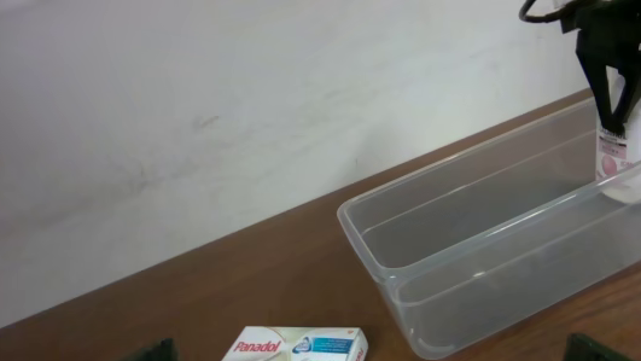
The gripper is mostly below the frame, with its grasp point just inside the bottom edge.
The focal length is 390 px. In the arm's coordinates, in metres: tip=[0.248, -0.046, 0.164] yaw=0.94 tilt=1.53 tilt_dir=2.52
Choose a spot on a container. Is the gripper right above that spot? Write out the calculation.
Container: pixel (495, 231)
Spot straight below the gripper: below the image
Error right in the image: about 0.060 m
Error up in the image: about 0.152 m
Image right, in the arm's axes = (cos(yaw), sin(yaw)) = (cos(0.94), sin(0.94)) = (0.590, 0.808)
Image up, in the arm's axes = (-sin(yaw), cos(yaw)) = (-0.808, 0.590)
Move = error right * image right + error up * image up = 0.060 * (0.590, 0.808) + 0.152 * (-0.808, 0.590) = (-0.087, 0.138) m
Target = tip + move = (0.248, -0.046) + (-0.087, 0.138) = (0.161, 0.092) m
Length of the move = sqrt((-0.087)^2 + 0.138^2) = 0.163 m
Lined up (within 0.02 m)? 0.163 >= 0.02, so no
